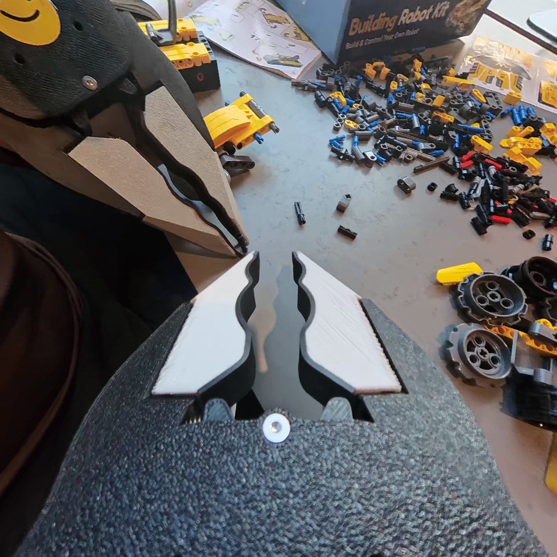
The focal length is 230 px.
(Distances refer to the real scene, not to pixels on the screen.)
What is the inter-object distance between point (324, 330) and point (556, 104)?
17.46 inches

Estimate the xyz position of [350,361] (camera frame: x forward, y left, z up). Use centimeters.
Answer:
(7.1, -2.2, -2.5)

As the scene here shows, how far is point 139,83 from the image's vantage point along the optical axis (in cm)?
12.4

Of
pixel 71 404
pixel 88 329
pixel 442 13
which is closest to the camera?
pixel 71 404

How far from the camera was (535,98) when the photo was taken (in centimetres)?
28.5

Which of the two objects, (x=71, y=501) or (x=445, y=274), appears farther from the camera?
(x=445, y=274)

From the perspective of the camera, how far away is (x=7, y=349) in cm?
17.9

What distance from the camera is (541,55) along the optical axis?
0.33 m

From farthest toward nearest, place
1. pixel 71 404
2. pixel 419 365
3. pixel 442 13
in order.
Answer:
pixel 442 13, pixel 71 404, pixel 419 365

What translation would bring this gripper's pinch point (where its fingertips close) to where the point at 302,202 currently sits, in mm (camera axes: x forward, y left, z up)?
(50, -21, 52)

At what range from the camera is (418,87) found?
0.27 meters

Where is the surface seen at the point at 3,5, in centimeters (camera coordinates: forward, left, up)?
(9.4, 11.1, 11.0)

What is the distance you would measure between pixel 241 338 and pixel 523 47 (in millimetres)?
567

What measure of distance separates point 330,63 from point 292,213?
0.736 ft

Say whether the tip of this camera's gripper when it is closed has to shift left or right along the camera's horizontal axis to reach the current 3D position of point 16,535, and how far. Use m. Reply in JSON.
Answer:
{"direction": "left", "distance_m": 0.193}

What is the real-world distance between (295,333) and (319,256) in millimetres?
64

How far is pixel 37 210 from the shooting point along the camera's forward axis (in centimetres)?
29.6

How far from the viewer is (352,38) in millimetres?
260

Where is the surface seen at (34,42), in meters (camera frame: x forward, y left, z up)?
(0.100, 0.104, 0.101)

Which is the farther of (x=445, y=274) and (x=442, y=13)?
(x=442, y=13)

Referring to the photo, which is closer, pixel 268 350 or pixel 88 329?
pixel 268 350

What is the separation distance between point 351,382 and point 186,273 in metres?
0.14

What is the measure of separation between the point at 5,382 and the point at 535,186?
47.1cm

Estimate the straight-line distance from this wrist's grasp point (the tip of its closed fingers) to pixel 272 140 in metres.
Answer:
0.14

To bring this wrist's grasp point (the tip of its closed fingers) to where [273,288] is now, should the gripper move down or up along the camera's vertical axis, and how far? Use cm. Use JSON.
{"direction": "down", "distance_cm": 2.1}

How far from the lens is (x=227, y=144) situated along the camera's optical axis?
19.5 cm

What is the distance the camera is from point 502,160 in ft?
0.75
